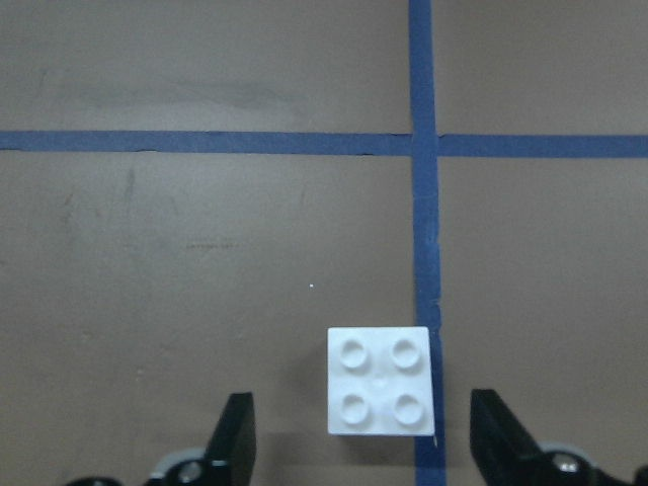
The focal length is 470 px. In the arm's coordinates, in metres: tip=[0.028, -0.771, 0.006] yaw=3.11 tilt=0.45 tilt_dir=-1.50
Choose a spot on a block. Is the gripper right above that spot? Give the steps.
Block: pixel (379, 365)
Where the gripper would land: (361, 415)
Error right in the picture ≈ 0.007 m
Error up in the picture ≈ 0.015 m
Picture right, in the arm's axes = (cos(yaw), sin(yaw)) = (cos(3.11), sin(3.11)) = (-1.000, 0.032)
Picture up, in the arm's axes = (-sin(yaw), cos(yaw)) = (-0.032, -1.000)
Move = error right × picture right + error up × picture up = 0.007 × (-1.000, 0.032) + 0.015 × (-0.032, -1.000) = (-0.007, -0.015) m
Target = tip + move = (0.028, -0.771) + (-0.007, -0.015) = (0.021, -0.786) m
Length of the move = √((-0.007)² + (-0.015)²) = 0.017 m
Lined up (within 0.02 m)? 0.017 < 0.02, so yes
